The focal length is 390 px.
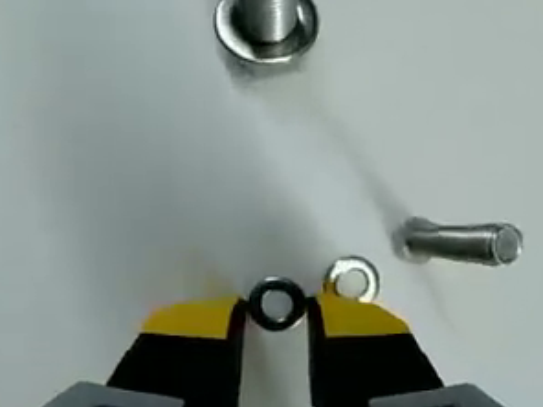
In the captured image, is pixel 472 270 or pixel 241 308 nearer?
pixel 241 308

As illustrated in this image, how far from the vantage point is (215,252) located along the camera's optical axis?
13.3 centimetres

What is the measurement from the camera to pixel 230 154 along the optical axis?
0.14 meters

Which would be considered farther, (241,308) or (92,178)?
(92,178)

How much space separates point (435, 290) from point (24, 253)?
0.514 feet

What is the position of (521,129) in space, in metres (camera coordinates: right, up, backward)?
(0.105, 0.026, -0.136)

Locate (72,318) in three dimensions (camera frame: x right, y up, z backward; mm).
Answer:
(-74, -47, -130)

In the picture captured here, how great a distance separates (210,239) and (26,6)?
14.0 cm

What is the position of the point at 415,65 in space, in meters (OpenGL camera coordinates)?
(0.057, 0.052, -0.138)

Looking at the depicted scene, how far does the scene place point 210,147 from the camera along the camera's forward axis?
135 mm

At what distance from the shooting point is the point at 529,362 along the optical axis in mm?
129

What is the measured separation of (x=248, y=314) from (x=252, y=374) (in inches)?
0.92

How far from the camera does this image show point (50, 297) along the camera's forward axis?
5.14 inches

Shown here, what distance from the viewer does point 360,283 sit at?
0.13 meters

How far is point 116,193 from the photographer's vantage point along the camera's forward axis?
0.13 meters

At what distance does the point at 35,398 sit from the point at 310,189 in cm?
14.4

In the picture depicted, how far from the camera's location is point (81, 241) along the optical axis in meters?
0.13

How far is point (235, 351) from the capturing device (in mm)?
89

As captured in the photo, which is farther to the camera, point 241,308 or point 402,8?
point 402,8

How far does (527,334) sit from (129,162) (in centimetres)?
17.3

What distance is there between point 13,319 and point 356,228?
0.14 metres
